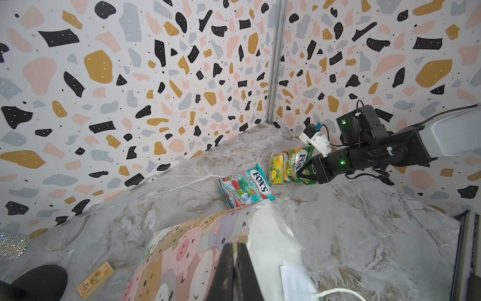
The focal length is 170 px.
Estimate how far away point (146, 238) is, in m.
0.43
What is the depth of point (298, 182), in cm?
56.0
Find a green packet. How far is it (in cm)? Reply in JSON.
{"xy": [288, 161], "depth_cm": 53.3}
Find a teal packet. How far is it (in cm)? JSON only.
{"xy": [246, 187], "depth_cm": 49.8}
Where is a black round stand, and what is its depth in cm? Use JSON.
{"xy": [42, 283], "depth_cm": 34.4}
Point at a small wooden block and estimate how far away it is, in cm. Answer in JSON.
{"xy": [104, 272], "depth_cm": 36.1}
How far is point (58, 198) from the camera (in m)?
0.45
